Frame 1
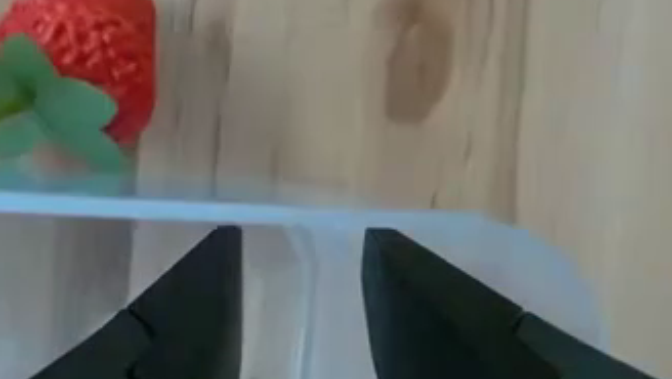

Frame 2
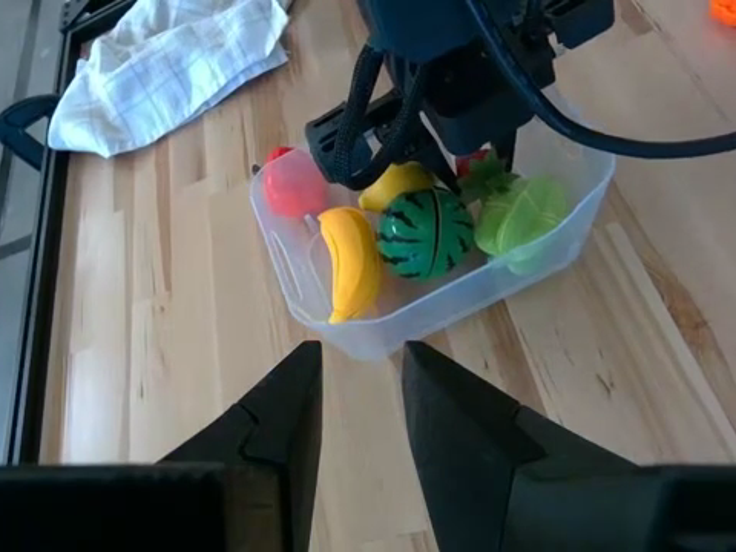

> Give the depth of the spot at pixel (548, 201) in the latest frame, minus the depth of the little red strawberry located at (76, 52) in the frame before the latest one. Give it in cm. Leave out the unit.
19.7
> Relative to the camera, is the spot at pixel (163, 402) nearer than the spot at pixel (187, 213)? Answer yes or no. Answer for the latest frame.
yes
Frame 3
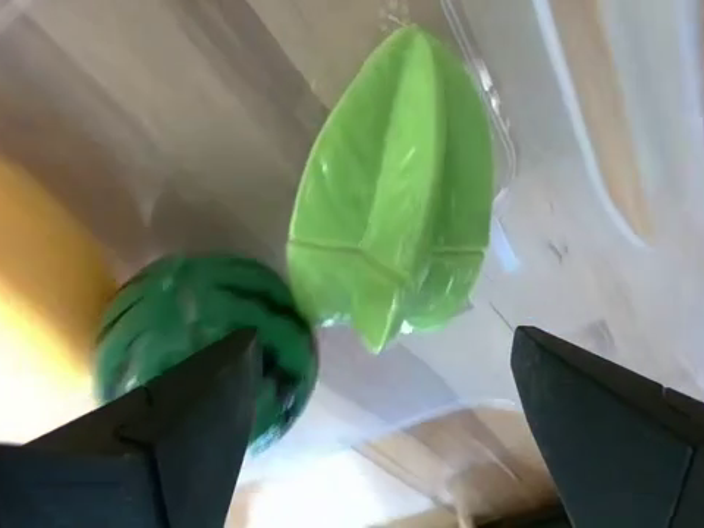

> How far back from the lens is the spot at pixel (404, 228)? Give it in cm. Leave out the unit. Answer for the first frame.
17.0
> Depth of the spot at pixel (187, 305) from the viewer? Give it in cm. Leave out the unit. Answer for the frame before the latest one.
42.4
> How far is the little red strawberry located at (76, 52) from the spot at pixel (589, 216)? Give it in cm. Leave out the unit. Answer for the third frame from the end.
14.2
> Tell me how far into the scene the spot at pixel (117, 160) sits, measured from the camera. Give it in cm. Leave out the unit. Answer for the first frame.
13.3
